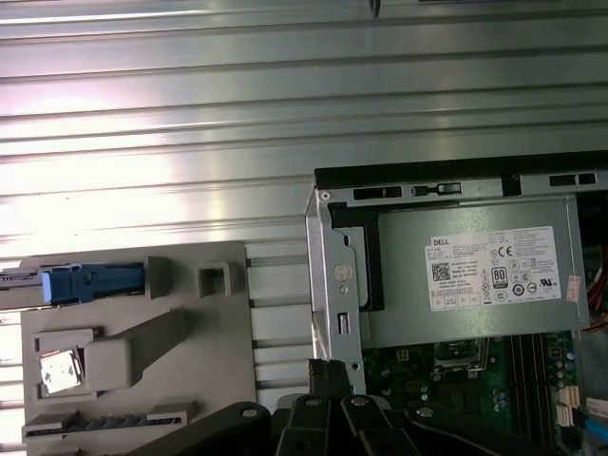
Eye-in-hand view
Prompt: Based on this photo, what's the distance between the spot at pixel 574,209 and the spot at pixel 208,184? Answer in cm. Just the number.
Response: 29.8

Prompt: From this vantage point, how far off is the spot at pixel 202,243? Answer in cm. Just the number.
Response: 36.5

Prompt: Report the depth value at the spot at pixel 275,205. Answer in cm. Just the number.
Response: 37.3

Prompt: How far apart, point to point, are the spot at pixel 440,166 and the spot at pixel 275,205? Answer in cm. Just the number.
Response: 19.5

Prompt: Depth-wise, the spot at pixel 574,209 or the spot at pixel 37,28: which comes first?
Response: spot at pixel 574,209

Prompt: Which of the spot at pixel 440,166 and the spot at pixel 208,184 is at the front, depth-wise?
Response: spot at pixel 440,166

